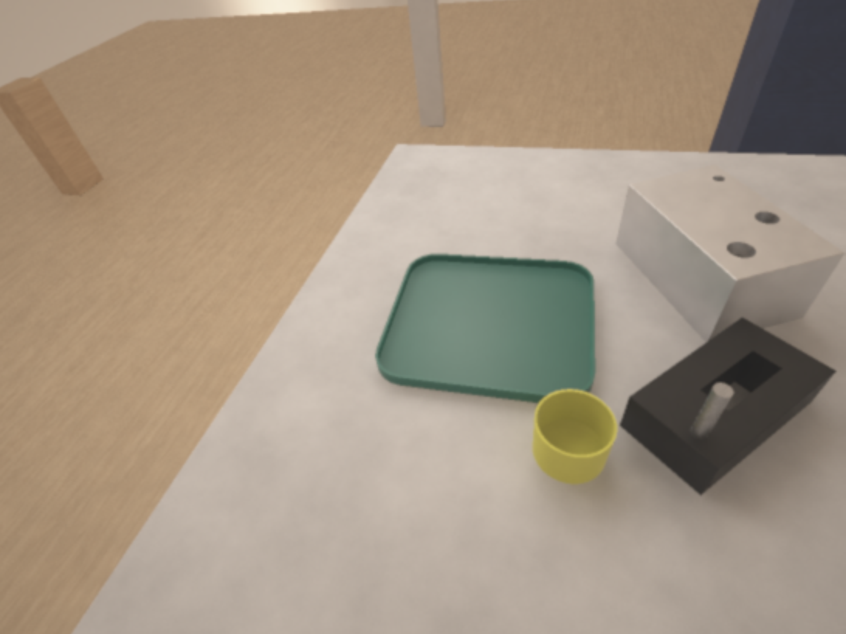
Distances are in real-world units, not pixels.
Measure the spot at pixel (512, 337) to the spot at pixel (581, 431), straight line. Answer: 9.6 cm
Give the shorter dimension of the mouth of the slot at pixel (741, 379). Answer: 1.9 cm
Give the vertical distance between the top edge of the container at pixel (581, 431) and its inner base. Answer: 3.1 cm
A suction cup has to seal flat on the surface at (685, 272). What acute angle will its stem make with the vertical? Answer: 90 degrees
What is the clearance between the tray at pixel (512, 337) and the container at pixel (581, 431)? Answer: 1.2 cm
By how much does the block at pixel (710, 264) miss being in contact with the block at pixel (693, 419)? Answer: 0.8 cm
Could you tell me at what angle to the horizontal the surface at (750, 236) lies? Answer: 2 degrees
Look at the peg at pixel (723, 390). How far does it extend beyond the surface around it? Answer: 4.1 cm
